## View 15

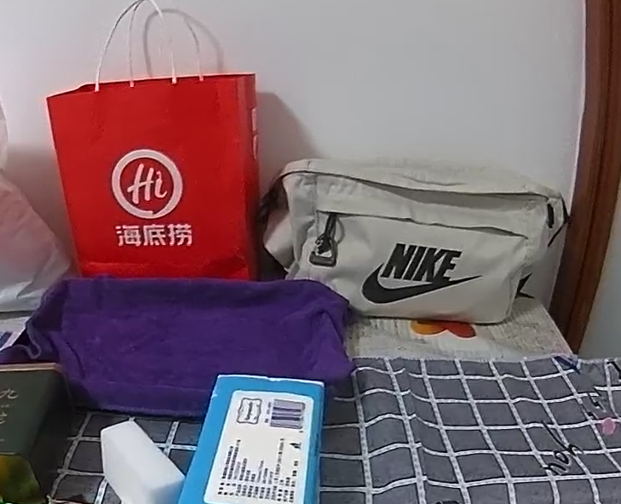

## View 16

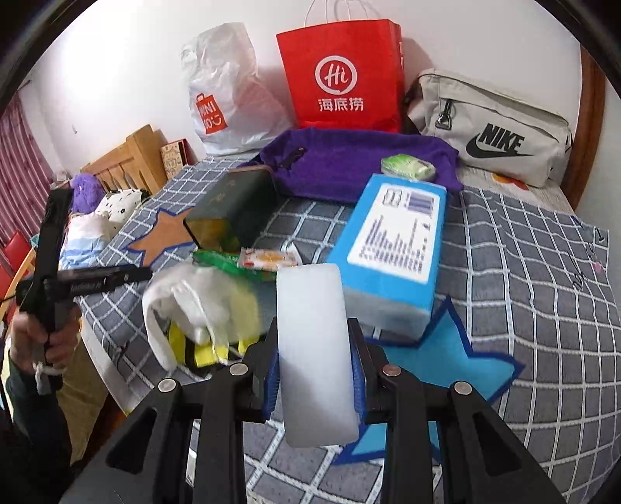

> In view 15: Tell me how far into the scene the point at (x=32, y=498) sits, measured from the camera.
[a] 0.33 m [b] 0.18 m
[a]
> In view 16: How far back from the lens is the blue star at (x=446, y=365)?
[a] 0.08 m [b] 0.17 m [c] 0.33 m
[b]
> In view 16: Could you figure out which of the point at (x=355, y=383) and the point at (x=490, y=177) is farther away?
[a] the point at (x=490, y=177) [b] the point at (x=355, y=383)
[a]
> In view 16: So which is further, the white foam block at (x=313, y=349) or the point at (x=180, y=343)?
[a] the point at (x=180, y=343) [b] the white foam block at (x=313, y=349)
[a]
